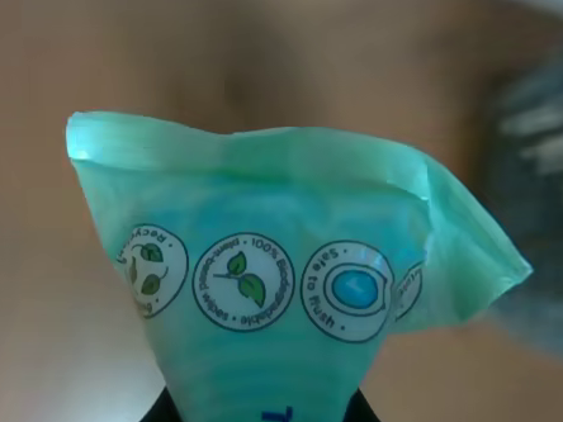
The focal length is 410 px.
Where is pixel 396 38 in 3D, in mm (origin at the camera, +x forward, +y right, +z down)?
(372, 103, -155)

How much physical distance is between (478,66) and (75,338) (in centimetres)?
40.9

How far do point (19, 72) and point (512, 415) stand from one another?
1.534 ft

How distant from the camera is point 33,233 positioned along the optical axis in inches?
10.88

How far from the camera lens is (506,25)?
0.404 meters

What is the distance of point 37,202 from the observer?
280 millimetres

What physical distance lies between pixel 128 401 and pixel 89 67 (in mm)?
242

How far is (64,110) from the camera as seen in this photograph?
29.4 cm

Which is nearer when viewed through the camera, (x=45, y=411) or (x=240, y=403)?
(x=240, y=403)

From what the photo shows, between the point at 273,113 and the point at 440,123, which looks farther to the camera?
the point at 440,123

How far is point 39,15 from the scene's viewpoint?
301 mm

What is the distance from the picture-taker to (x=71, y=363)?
26.9cm

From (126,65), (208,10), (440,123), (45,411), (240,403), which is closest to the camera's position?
(240,403)

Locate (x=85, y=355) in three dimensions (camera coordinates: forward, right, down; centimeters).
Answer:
(27.1, -13.2, 9.8)

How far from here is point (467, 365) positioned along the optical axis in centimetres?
33.7

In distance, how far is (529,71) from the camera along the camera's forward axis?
15.59 inches

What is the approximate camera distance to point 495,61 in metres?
0.394

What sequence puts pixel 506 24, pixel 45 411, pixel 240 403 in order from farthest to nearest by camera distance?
pixel 506 24 → pixel 45 411 → pixel 240 403

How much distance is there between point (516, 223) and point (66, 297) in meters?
0.353

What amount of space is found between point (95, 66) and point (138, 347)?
20.9 cm

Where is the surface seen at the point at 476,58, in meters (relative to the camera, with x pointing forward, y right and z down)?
(0.389, 0.181, -0.142)

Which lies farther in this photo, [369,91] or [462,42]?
[462,42]

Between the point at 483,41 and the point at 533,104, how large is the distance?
81mm
